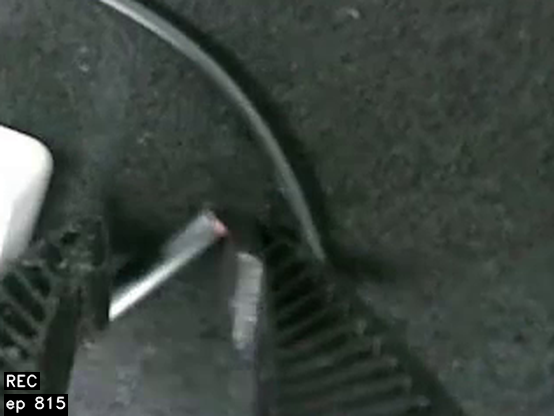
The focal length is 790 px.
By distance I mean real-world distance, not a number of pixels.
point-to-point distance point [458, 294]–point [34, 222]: 2.4 inches.
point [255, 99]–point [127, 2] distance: 0.8 inches.
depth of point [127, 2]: 4.0 inches.
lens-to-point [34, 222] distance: 4.6 inches.
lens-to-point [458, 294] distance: 4.7 inches.
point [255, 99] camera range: 4.2 inches.
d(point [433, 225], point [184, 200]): 1.4 inches.
